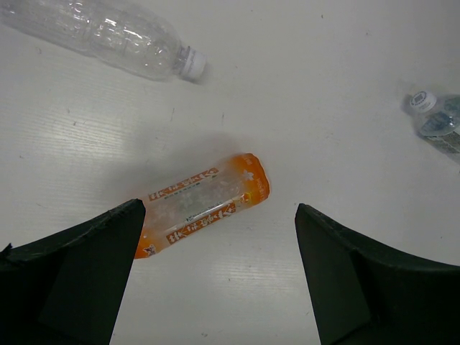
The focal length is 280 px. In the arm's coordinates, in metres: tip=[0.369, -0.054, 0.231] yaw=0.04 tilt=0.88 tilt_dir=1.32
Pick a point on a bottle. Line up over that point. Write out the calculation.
Bottle: pixel (233, 186)
Where the gripper would land: (170, 179)
Offset right in the image ~ 0.063 m
Offset up in the image ~ -0.005 m
Image right, in the arm's axes = (cos(yaw), sin(yaw)) = (cos(0.04), sin(0.04)) = (0.999, 0.040)
Image up, in the arm's axes = (-sin(yaw), cos(yaw)) = (-0.040, 0.999)
Move = offset right * image right + offset up * image up = 0.063 * (0.999, 0.040) + (-0.005) * (-0.040, 0.999) = (0.063, -0.002) m
Goal = tip + move = (0.369, -0.054) + (0.063, -0.002) = (0.432, -0.056) m
Distance to move = sqrt(0.063**2 + (-0.002)**2) = 0.063 m
Already lined up (within 0.02 m)? 0.063 >= 0.02, so no
